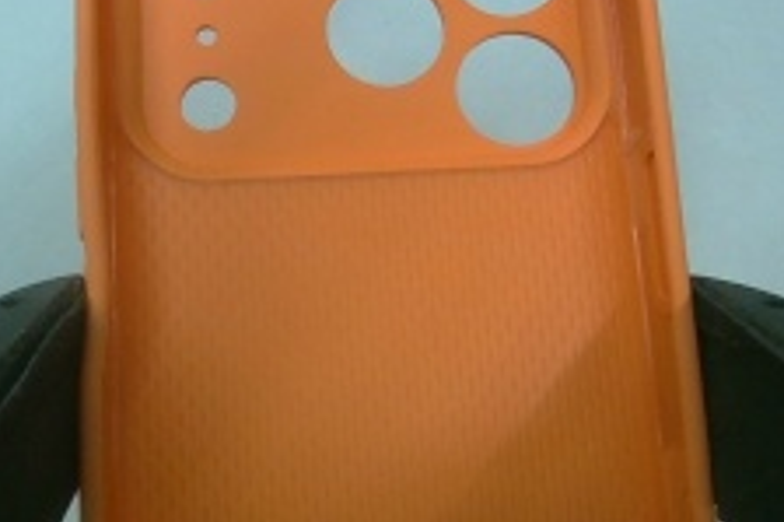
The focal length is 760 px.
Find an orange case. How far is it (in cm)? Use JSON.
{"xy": [397, 509], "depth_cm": 8.9}
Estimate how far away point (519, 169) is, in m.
0.095
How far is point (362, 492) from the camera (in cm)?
8.9
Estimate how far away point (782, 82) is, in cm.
18.0
